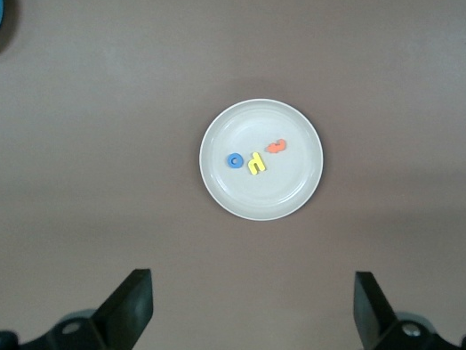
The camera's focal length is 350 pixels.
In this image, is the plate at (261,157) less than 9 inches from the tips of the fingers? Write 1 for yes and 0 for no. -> 0
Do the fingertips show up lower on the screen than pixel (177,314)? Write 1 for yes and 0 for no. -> 0
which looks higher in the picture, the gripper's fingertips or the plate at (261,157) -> the plate at (261,157)
